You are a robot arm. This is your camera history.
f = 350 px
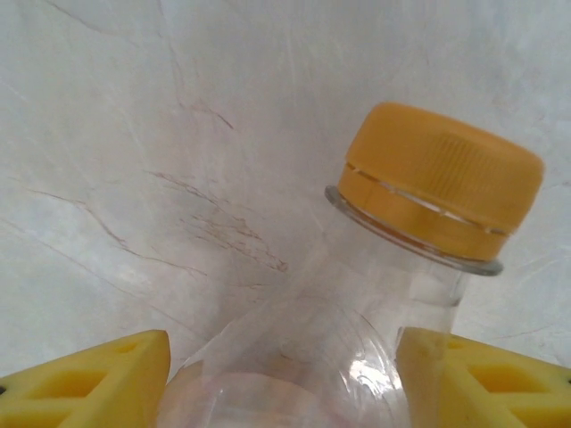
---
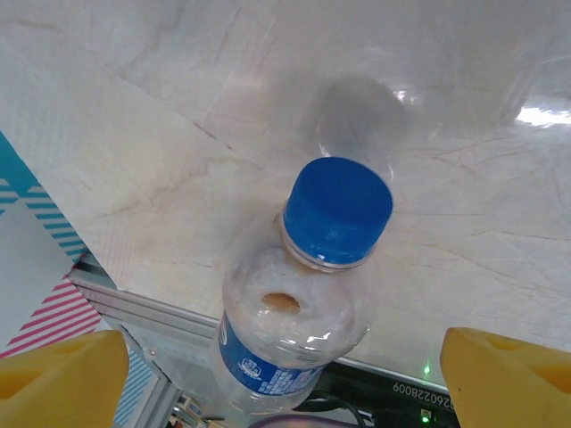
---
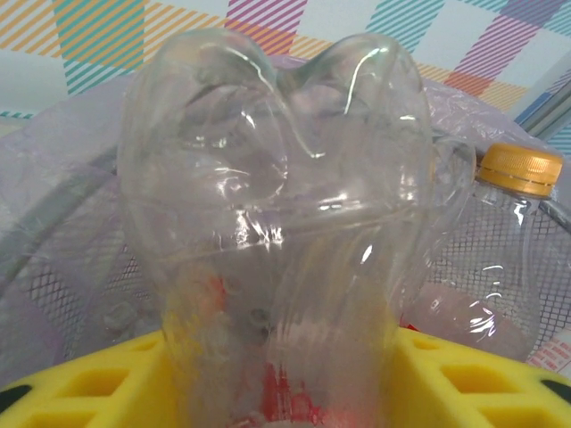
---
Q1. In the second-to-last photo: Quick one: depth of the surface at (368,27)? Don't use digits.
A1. nine centimetres

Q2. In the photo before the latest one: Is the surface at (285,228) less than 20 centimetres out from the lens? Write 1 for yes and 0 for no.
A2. 1

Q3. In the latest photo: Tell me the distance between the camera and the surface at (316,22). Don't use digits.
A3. forty-two centimetres

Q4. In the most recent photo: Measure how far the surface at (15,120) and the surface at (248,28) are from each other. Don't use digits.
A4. thirty-two centimetres

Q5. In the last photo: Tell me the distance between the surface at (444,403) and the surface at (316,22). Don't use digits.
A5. forty-five centimetres

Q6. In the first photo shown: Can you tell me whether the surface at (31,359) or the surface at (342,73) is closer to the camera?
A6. the surface at (342,73)

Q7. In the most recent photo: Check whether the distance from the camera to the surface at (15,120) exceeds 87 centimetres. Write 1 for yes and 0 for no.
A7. 0

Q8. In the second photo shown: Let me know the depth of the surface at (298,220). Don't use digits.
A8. ten centimetres

